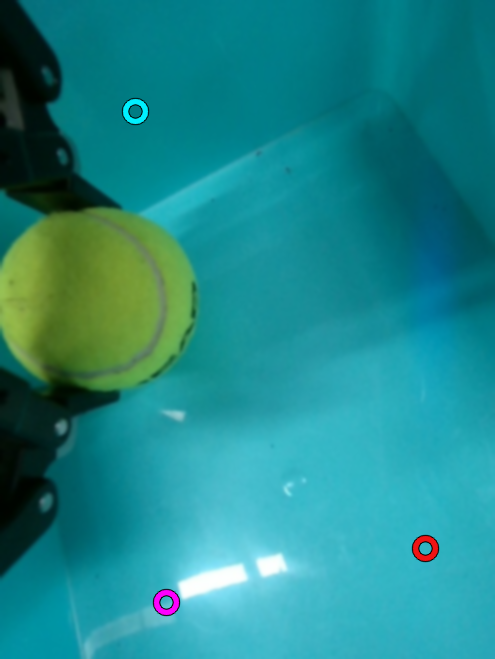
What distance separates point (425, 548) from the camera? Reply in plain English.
The camera depth at point (425, 548) is 142 millimetres.
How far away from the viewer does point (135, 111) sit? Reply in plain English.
Point (135, 111) sits 159 millimetres from the camera.
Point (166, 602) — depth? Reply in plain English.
In this image, the depth of point (166, 602) is roughly 162 millimetres.
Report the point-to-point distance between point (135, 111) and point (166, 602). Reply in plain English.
The 3D distance between point (135, 111) and point (166, 602) comes to 201 millimetres.
